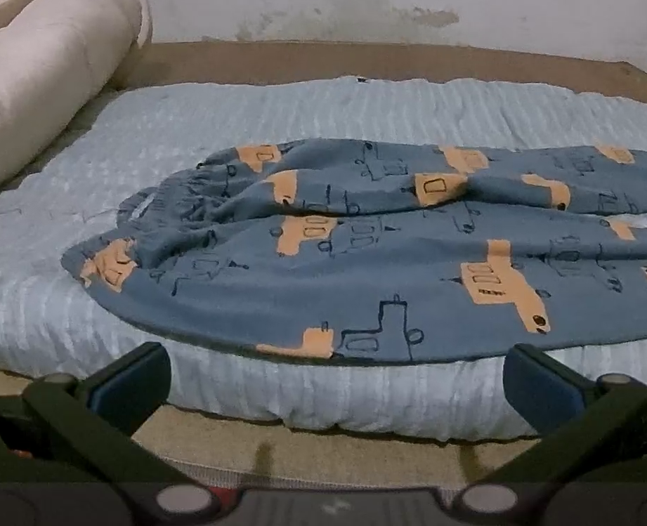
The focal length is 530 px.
Q1. quick q: the spot at pixel (x=554, y=458) farther from cam than the spot at pixel (x=482, y=179)? Write 1 for yes and 0 for no.
A1. 0

Q2. Give me the direct distance from the spot at pixel (x=210, y=437) to the spot at pixel (x=554, y=458). Answer in cm. Just the number.
A2. 23.8

Q3. Distance of the spot at pixel (x=150, y=30) from the lens, in cm? Just the number.
A3. 96.2

Q4. How far back from the lens is the spot at pixel (x=234, y=116), in cm? Just the number.
A4. 65.3

Q5. Estimate how far from the lens the spot at pixel (x=473, y=7) is. Answer in cm. Just the number.
A5. 139.4

Q6. farther from camera: the spot at pixel (x=210, y=437) or the spot at pixel (x=558, y=174)?
A6. spot at pixel (x=558, y=174)

